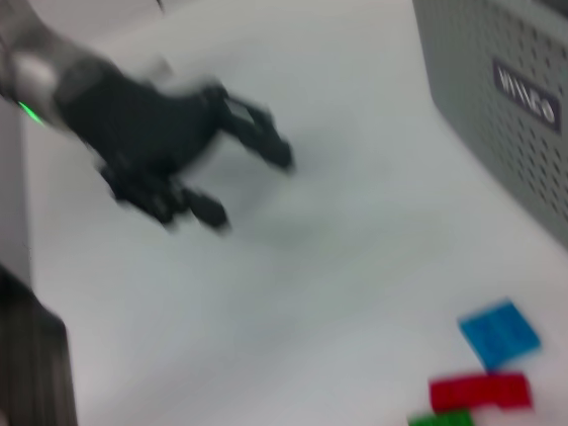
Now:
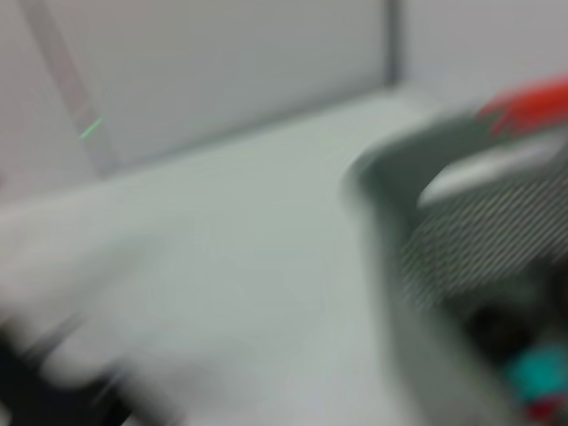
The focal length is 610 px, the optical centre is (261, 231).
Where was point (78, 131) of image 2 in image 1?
out of view
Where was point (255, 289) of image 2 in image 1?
[301, 38]
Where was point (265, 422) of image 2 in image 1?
[319, 134]
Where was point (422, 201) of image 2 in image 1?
out of view
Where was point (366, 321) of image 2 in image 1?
[414, 38]
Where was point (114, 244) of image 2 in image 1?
[164, 32]
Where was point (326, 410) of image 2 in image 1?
[378, 114]
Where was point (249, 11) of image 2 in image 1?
out of view
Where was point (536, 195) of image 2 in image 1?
out of view
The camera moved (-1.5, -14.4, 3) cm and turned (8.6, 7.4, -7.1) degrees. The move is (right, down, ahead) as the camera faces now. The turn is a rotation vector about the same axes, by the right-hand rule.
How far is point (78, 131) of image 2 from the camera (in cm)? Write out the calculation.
Match in image 1: out of view, so can't triangulate
Estimated depth ≈ 70.8 cm
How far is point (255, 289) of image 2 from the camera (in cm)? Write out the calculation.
Match in image 1: (301, 38)
Lens distortion: small
Without the rotation = (301, 38) rotated by (-8.6, -7.4, 7.1) degrees = (239, 136)
Shift in y = 136 - 289 = -153 px
Pixels from centre = 136 - 231 = -95 px
Depth = (focal length * move down - pixels from centre * move ahead) / shift = (610 * (-14.4) - (-95) * 3) / (-153) = (-8784 - (-285)) / (-153) = -8499 / (-153) = 55.5 cm
